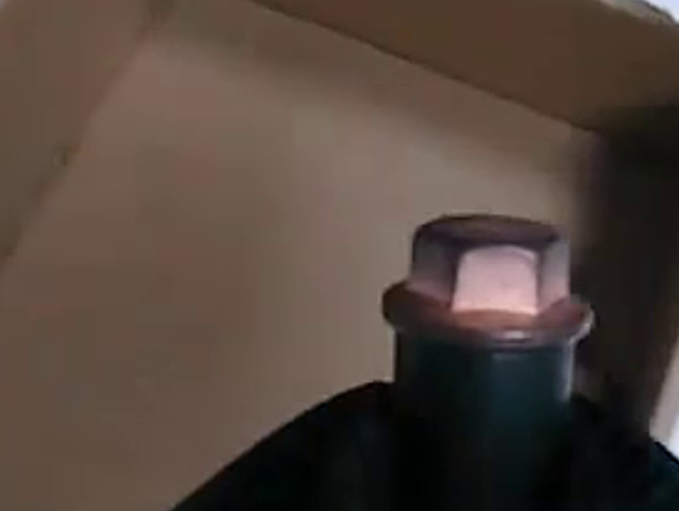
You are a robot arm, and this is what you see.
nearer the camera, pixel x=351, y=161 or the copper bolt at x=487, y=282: the copper bolt at x=487, y=282
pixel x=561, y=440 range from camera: 13 centimetres
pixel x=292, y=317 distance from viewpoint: 26 centimetres
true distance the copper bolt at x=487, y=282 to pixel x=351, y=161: 15 centimetres
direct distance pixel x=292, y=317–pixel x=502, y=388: 14 centimetres
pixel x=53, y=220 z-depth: 27 centimetres
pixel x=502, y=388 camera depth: 12 centimetres
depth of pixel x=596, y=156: 26 centimetres
